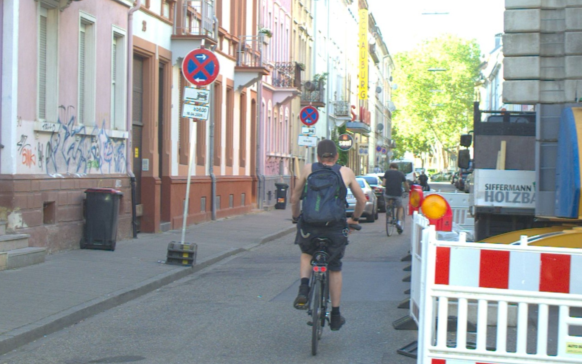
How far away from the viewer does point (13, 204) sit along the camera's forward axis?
2083cm

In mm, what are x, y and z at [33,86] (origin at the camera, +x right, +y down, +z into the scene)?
(-3778, -1398, 21241)

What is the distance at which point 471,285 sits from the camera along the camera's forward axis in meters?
9.67

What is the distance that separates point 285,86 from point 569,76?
115ft

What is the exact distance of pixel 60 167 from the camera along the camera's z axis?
2280 cm

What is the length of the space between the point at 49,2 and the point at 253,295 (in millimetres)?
6571

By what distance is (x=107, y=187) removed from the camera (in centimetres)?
2443

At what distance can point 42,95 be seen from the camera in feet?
71.2

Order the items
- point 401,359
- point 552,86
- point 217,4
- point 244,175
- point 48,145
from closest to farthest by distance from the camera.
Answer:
point 401,359, point 552,86, point 48,145, point 217,4, point 244,175

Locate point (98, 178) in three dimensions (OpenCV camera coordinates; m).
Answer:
(-3.32, -0.06, 25.04)

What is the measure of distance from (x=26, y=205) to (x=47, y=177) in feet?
3.83

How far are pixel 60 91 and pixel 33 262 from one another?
13.7 ft

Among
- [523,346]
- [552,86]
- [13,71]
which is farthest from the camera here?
[13,71]

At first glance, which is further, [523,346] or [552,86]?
[552,86]

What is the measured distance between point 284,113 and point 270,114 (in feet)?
14.0

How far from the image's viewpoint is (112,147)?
26438mm

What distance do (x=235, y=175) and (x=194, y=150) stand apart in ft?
17.7

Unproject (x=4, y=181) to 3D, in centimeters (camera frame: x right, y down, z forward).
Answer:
(-412, -1, 2078)

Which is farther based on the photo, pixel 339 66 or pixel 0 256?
pixel 339 66

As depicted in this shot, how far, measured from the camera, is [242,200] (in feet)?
140

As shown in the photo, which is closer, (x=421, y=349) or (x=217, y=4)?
(x=421, y=349)

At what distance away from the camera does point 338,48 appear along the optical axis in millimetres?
79210

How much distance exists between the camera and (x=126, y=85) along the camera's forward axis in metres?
28.1
